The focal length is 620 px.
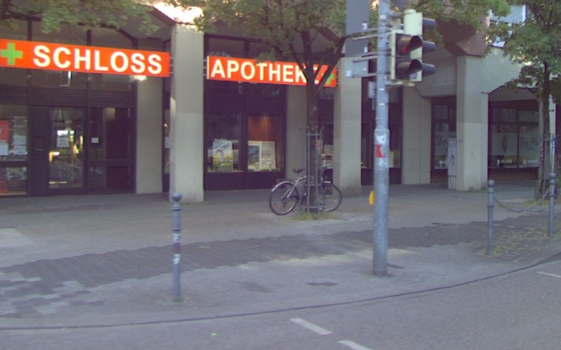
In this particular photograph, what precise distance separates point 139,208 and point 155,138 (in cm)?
444

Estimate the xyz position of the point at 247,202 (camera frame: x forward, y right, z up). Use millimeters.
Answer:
(14684, -797, -613)

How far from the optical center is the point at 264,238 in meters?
9.93

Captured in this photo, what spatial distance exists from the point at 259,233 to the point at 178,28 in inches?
248

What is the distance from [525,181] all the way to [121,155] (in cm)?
1471

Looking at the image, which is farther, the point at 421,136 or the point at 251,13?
the point at 421,136

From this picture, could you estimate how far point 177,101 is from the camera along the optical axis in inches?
573

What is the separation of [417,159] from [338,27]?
525 inches

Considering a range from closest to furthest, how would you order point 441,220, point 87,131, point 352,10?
point 352,10, point 441,220, point 87,131

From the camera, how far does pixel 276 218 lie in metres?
12.1

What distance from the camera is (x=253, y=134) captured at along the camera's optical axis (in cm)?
1964

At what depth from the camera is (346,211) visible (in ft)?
43.5

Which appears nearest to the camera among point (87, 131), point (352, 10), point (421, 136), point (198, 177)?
point (352, 10)

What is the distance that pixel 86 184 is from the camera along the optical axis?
644 inches

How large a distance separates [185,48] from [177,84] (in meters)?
0.86

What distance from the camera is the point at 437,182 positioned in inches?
871

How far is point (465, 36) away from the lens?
1958 centimetres

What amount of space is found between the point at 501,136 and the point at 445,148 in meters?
3.13

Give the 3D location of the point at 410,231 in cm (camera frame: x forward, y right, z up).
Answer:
(1091, 222, -92)

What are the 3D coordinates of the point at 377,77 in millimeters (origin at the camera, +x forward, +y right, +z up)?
(7750, 1194, 1161)

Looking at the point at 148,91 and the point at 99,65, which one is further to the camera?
the point at 148,91

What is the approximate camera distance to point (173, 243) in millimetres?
9159

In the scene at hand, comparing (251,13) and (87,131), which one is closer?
(251,13)
